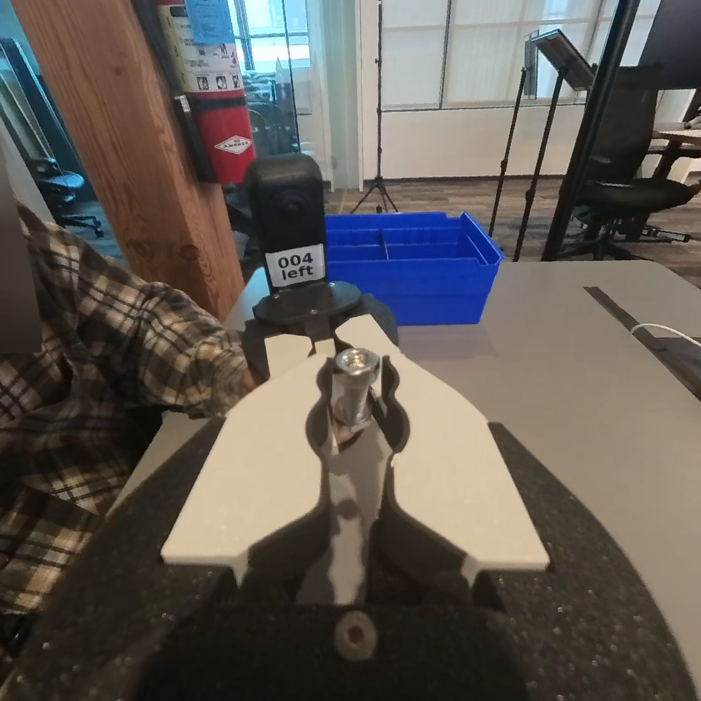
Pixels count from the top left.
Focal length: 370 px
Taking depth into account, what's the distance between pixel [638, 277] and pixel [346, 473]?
637 mm
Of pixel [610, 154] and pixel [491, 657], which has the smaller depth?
pixel [491, 657]
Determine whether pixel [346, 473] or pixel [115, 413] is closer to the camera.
pixel [346, 473]
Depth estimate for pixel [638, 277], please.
637 mm
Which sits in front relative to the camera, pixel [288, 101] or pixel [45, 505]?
pixel [45, 505]
